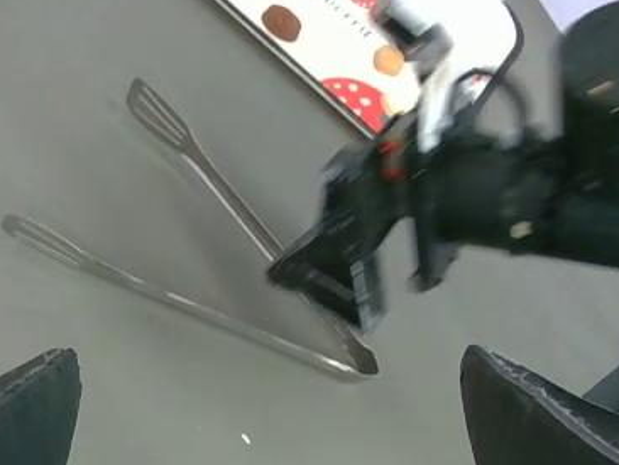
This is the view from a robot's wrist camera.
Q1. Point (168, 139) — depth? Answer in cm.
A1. 49.6 cm, roughly.

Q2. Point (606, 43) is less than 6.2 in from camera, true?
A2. nope

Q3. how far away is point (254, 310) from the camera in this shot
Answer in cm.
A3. About 47.1 cm from the camera.

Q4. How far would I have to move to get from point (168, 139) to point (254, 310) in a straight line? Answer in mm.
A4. approx 144 mm

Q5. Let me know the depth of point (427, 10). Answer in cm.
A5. About 28.8 cm.

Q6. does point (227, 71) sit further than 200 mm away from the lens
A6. yep

